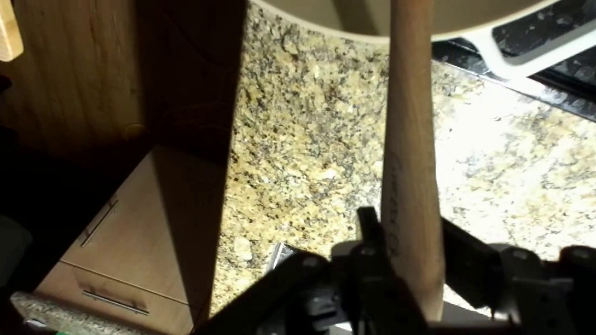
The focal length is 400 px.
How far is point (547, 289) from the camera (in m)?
0.098
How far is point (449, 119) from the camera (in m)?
0.412
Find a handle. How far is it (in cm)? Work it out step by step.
Location: (87, 293)
Edge pixels: (82, 292), (148, 314)
Span in the image = √((148 − 82)² + (314 − 292)²) = 70 px
Physical span ≈ 20.7 cm
Depth = focal length × physical span / span in the image = 400 × 20.7 / 70 = 118.3 cm
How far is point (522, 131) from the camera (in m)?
0.404
